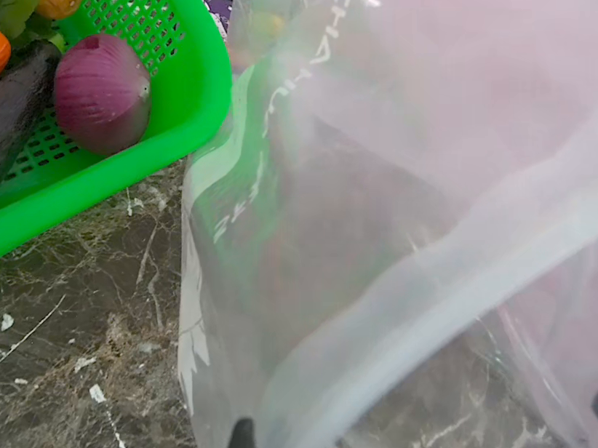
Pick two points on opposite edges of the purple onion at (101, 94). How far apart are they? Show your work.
Actual span ≈ 5.8 cm
Opposite edges: (54, 94), (149, 94)
Span in pixels = 149 - 54 = 95 px
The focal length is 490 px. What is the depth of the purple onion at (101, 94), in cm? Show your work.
Depth = focal length · actual span / span in pixels = 490 · 5.8 / 95 = 29.9 cm
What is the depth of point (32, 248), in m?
0.313
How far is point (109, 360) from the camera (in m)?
0.316
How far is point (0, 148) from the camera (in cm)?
28.2
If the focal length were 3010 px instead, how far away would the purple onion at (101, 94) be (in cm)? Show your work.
Depth = focal length · actual span / span in pixels = 3010 · 5.8 / 95 = 183.8 cm
